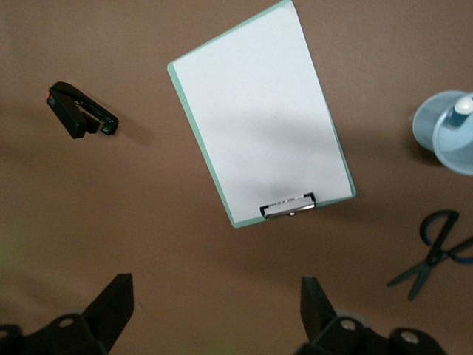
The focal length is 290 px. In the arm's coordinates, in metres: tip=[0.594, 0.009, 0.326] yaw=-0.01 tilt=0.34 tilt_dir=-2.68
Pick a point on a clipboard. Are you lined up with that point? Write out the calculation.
Clipboard: pixel (248, 88)
Where the gripper would land: (288, 164)
Offset right in the picture ≈ -0.066 m
Offset up in the picture ≈ 0.118 m
Picture right, in the arm's axes = (cos(yaw), sin(yaw)) = (cos(-0.01), sin(-0.01)) = (1.000, -0.010)
Picture up, in the arm's axes = (-sin(yaw), cos(yaw)) = (0.010, 1.000)
Move = offset right · picture right + offset up · picture up = -0.066 · (1.000, -0.010) + 0.118 · (0.010, 1.000) = (-0.065, 0.119) m
Goal = tip + move = (0.594, 0.009) + (-0.065, 0.119) = (0.529, 0.128) m
Distance to move = √((-0.065)² + 0.119²) = 0.136 m
Lined up (within 0.02 m)? 0.136 ≥ 0.02, so no
